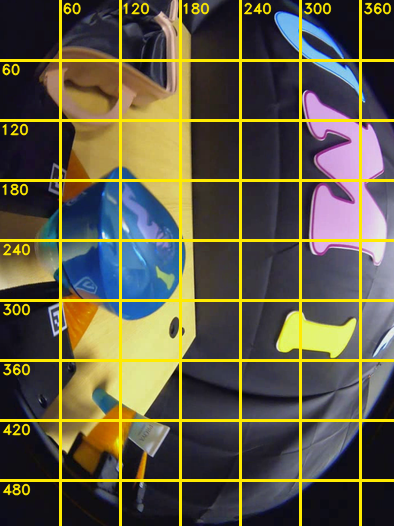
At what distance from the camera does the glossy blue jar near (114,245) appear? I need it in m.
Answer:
About 0.057 m.
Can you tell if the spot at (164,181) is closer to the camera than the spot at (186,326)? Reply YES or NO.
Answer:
YES.
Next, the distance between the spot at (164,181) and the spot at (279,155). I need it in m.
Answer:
About 0.281 m.
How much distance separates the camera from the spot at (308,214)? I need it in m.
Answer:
About 0.313 m.
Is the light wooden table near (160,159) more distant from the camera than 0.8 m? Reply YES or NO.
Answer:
NO.
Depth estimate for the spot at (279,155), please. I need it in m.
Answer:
About 0.302 m.
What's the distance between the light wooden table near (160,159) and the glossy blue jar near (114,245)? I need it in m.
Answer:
About 0.326 m.
